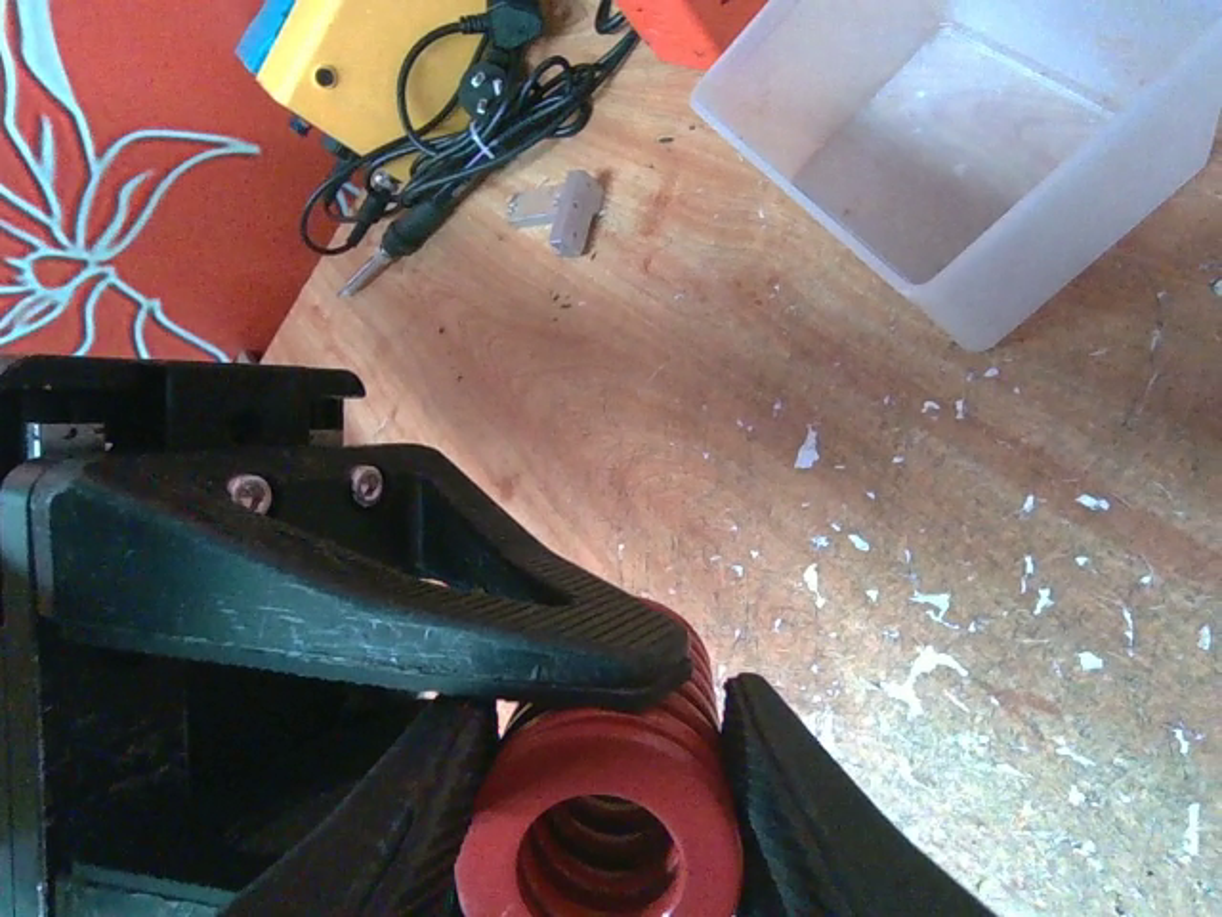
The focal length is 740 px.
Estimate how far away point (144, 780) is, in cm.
9.9
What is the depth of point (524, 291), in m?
0.446
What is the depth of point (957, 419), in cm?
26.8
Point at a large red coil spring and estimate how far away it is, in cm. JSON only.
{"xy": [604, 810], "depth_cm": 8.7}
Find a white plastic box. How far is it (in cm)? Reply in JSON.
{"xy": [978, 144], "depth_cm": 29.0}
